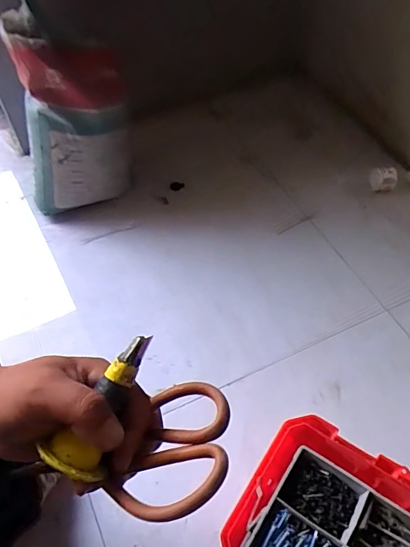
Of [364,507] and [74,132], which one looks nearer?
[364,507]

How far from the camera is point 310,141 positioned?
1.317m

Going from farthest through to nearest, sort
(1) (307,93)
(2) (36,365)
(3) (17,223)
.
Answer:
(1) (307,93) → (3) (17,223) → (2) (36,365)

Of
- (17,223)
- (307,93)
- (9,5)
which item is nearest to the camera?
(9,5)

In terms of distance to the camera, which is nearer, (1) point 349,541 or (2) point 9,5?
(1) point 349,541

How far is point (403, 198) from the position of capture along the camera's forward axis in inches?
48.18

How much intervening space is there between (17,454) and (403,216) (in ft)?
3.830

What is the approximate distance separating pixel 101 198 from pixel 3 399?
0.956 m

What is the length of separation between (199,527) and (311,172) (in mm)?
971

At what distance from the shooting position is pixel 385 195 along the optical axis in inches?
48.13

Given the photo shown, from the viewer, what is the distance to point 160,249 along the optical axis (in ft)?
3.705

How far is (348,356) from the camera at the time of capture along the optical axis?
94.0cm

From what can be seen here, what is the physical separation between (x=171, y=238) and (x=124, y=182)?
7.49 inches

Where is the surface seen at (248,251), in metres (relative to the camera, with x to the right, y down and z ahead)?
(0.117, -0.056, 1.144)

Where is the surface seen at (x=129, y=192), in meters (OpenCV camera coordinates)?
(-0.210, -0.222, 1.205)

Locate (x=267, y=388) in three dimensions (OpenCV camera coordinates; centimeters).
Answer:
(13.7, 25.3, 91.1)

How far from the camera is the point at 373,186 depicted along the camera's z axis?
1210 mm

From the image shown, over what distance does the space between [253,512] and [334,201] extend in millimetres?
850

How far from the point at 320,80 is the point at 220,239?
73.4 centimetres

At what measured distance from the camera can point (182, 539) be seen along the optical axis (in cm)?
75.1

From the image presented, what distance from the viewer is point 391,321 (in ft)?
3.271

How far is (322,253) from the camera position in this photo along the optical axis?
1131mm

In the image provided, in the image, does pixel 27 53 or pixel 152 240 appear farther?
pixel 152 240
